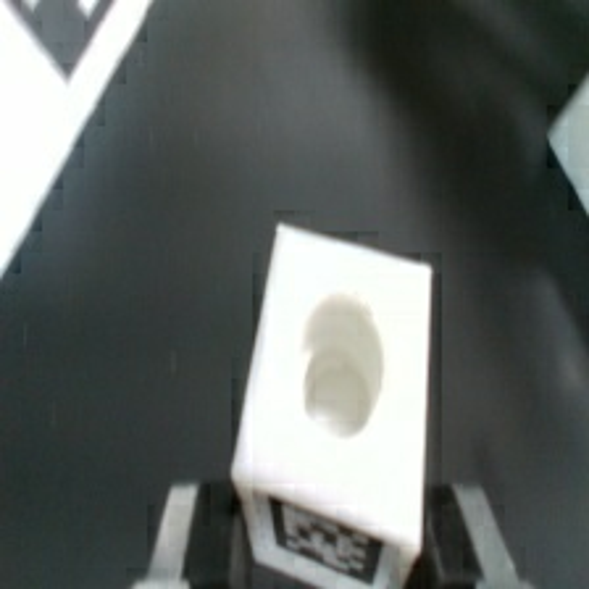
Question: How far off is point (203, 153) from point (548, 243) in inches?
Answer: 5.7

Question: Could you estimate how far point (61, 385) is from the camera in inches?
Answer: 5.8

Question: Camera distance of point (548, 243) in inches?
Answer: 6.9

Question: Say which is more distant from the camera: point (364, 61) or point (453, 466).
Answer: point (364, 61)

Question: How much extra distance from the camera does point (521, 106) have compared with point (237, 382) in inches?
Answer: 1.3

